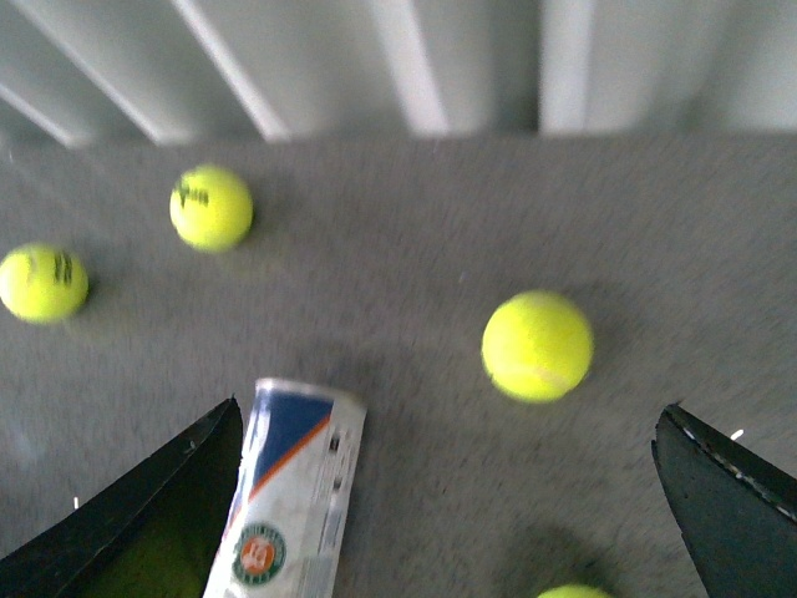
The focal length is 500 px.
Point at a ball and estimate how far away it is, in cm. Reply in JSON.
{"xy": [538, 343], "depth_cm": 29.0}
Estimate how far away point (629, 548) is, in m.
0.287
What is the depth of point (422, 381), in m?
0.361
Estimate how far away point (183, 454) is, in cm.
8.0
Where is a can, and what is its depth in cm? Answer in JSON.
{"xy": [287, 520], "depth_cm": 27.8}
